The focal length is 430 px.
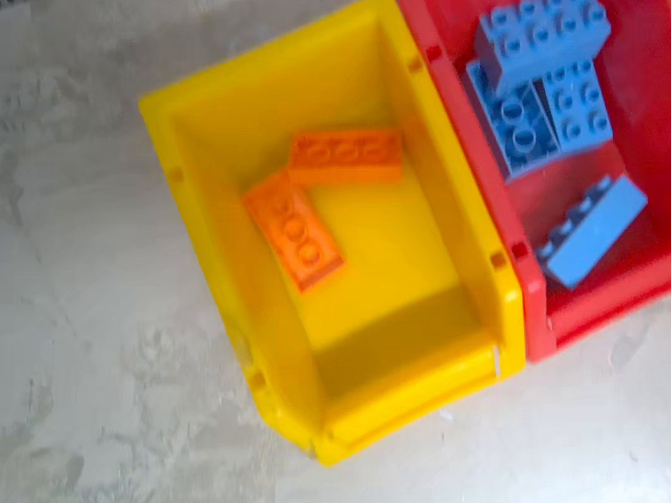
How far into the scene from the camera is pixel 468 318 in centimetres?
24.4

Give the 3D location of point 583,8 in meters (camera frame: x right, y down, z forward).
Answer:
(0.131, -0.120, 0.213)

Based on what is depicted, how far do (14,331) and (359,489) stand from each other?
0.223 m

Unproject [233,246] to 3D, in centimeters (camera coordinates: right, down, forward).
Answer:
(-4.5, -0.1, 21.3)

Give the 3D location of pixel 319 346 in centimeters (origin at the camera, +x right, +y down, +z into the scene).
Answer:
(-0.8, 5.3, 25.8)

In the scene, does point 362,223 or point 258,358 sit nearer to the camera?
point 258,358

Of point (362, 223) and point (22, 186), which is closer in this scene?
point (362, 223)

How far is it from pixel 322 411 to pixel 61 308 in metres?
0.170

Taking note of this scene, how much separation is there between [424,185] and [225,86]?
0.111 m

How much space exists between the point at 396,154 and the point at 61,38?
21.8 centimetres

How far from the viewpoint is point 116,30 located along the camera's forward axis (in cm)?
30.3

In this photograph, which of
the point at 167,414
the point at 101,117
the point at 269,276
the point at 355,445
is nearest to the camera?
the point at 355,445

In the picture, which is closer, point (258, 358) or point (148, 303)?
point (258, 358)

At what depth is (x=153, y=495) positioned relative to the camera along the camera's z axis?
0.268 m

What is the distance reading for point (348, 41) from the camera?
0.201 meters

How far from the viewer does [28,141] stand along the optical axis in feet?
0.997

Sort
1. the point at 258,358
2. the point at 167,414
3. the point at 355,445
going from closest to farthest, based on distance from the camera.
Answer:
the point at 258,358 < the point at 355,445 < the point at 167,414

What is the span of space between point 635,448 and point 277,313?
227 millimetres

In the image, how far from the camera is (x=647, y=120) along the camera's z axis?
20.8 cm

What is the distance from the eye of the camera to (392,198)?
26.1 centimetres

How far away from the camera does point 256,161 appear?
0.894 ft

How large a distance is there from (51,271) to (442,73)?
0.253 metres

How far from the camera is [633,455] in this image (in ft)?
0.734
